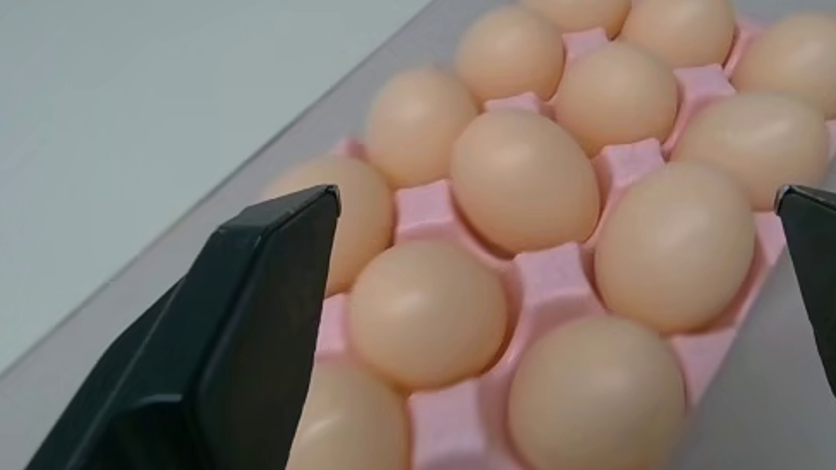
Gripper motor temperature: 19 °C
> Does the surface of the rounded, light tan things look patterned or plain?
It looks plain and smooth, with a soft shine.
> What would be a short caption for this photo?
Gripper over a tray of eggs
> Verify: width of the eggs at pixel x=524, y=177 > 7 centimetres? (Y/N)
N.
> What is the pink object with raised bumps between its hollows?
An egg tray
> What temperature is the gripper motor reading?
The gripper motor is reading 19 °C.
